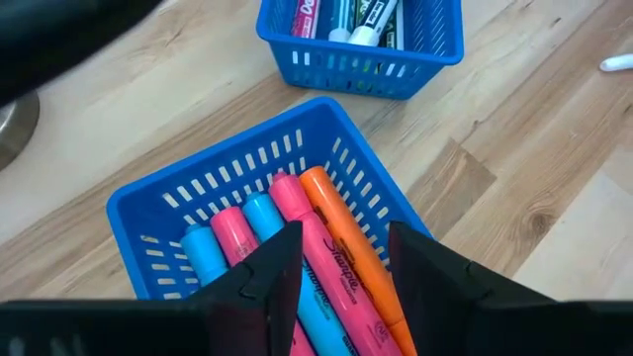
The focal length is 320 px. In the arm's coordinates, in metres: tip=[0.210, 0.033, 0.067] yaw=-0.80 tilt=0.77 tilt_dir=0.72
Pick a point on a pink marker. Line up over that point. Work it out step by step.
Pink marker: at (330, 271)
Going straight down, the gripper lands at: (334, 264)
Offset right in the picture: about -0.001 m
Offset up in the picture: about -0.003 m
Picture right, in the arm's axes = (cos(yaw), sin(yaw)) = (cos(-0.80), sin(-0.80)) = (0.697, -0.717)
Picture up, in the arm's axes = (-sin(yaw), cos(yaw)) = (0.717, 0.697)
Move = offset right * picture right + offset up * picture up = -0.001 * (0.697, -0.717) + (-0.003) * (0.717, 0.697) = (-0.003, -0.001) m
Goal = tip + move = (0.210, 0.033) + (-0.003, -0.001) = (0.207, 0.032) m
Length of the move = sqrt((-0.003)^2 + (-0.001)^2) = 0.003 m
Lined up to begin with (within 0.02 m)? 0.003 < 0.02, so yes
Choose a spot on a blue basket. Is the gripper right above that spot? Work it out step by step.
Blue basket: at (323, 64)
Going straight down, the gripper lands at: (334, 264)
Offset right in the picture: about -0.005 m
Offset up in the picture: about 0.114 m
Picture right, in the arm's axes = (cos(yaw), sin(yaw)) = (cos(-0.80), sin(-0.80)) = (0.697, -0.717)
Picture up, in the arm's axes = (-sin(yaw), cos(yaw)) = (0.717, 0.697)
Move = offset right * picture right + offset up * picture up = -0.005 * (0.697, -0.717) + 0.114 * (0.717, 0.697) = (0.078, 0.083) m
Goal = tip + move = (0.210, 0.033) + (0.078, 0.083) = (0.288, 0.116) m
Length of the move = sqrt(0.078^2 + 0.083^2) = 0.114 m
Lined up (within 0.02 m)? 0.114 >= 0.02, so no
